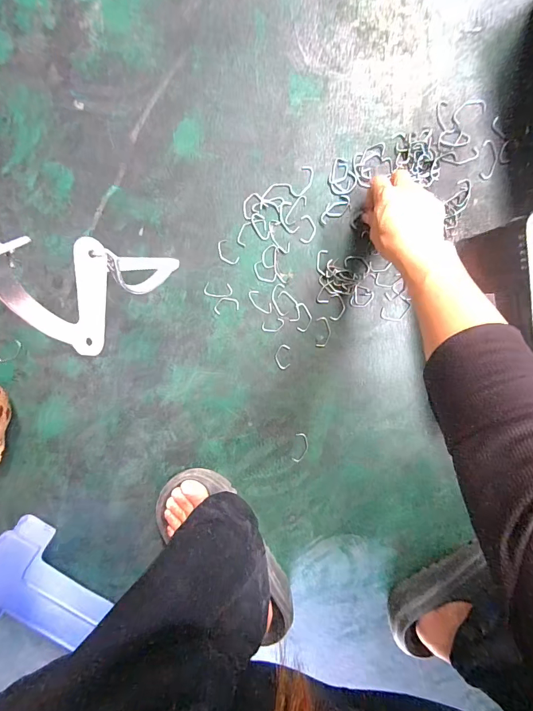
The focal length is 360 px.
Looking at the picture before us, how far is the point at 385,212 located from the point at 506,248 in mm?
130

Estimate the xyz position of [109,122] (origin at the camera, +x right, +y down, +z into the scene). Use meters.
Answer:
(-0.183, -0.272, 0.417)

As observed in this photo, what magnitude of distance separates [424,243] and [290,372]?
0.214 metres

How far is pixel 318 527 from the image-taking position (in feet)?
1.618

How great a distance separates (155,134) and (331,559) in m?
0.591

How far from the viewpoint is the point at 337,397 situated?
0.468 metres

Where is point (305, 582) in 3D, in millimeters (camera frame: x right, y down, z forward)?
(54, 316, 499)

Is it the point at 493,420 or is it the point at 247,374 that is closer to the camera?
the point at 493,420

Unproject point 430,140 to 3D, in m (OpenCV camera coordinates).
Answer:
(0.192, -0.250, 0.418)

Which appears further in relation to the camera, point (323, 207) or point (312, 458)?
point (312, 458)

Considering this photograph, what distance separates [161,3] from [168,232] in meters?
0.240

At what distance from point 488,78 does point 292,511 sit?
58.4 cm

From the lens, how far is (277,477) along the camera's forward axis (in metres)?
0.484

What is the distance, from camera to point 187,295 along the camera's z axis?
17.67 inches

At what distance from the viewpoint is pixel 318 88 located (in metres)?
0.413

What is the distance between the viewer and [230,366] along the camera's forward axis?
1.514 ft

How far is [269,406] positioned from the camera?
47.0cm

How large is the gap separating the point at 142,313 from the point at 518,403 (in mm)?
398

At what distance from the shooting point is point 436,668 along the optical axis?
1.750ft

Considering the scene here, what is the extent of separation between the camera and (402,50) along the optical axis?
1.341ft

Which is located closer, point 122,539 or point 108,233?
point 108,233
